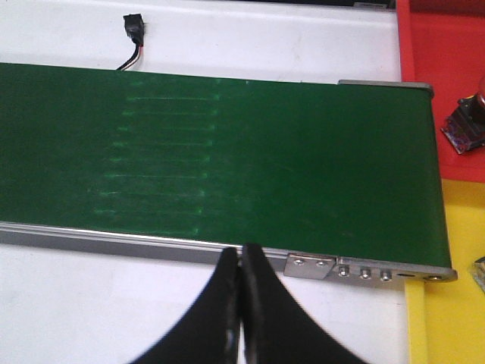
If I'm looking through this camera, how far away is the red tray @ (x=439, y=39)? A rough figure will do.
It's roughly 43 cm from the lens.
Side offset from my fingertips to the red tray @ (x=439, y=39)? A rough figure will do.
From here, 22 cm right.
Give the distance from the end effector fingertips to the green belt @ (x=227, y=152). A rough figure will do.
The fingertips are 19 cm from the green belt @ (x=227, y=152).
How deep is the yellow tray @ (x=447, y=302) relative to the fingertips, in the gripper's pointing direction? A rough figure will do.
Roughly 15 cm ahead of the tips.
